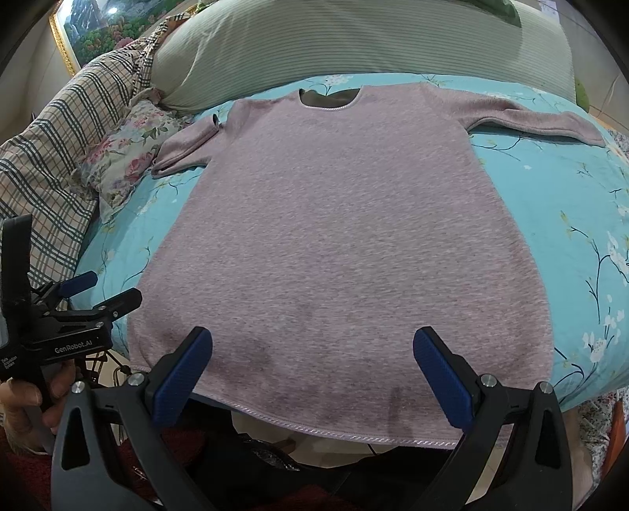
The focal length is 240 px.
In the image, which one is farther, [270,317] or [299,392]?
[270,317]

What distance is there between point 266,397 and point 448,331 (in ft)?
0.492

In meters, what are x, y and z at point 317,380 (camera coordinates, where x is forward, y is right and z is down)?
(0.167, 0.003, 0.092)

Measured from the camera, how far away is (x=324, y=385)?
0.538ft

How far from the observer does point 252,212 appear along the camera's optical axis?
30.7 centimetres

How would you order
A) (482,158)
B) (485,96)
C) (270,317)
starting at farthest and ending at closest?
(485,96) → (482,158) → (270,317)

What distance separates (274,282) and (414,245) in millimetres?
135

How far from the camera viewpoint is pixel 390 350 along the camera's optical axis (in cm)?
15.9

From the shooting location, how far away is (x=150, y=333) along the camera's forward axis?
23.4 cm

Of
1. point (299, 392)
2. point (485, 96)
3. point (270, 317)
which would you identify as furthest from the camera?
point (485, 96)

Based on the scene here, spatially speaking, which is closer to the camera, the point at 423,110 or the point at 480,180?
the point at 480,180

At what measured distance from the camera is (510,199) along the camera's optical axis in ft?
0.642

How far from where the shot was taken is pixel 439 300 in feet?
0.533

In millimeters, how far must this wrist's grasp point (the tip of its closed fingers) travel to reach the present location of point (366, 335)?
62

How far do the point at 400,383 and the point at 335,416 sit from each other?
53 mm

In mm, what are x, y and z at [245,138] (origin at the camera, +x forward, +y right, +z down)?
(449, -143, -252)

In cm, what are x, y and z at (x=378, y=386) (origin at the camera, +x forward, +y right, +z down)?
(15.0, 4.6, 9.0)

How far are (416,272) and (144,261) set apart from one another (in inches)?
14.94

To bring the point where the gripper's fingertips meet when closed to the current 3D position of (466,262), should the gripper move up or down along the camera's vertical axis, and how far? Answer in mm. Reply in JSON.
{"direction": "up", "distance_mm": 33}

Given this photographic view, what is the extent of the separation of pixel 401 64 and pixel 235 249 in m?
0.610

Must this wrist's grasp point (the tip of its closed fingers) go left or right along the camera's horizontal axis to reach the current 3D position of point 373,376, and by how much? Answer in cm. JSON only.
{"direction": "right", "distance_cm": 4.2}

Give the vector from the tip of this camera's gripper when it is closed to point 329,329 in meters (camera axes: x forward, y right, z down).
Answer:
(0.057, 0.011, 0.020)

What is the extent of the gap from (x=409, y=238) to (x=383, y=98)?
36.7 cm

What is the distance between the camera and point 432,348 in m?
0.090

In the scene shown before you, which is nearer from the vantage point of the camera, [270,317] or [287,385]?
[287,385]

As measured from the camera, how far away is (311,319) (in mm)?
197

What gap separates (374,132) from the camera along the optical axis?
1.146 ft
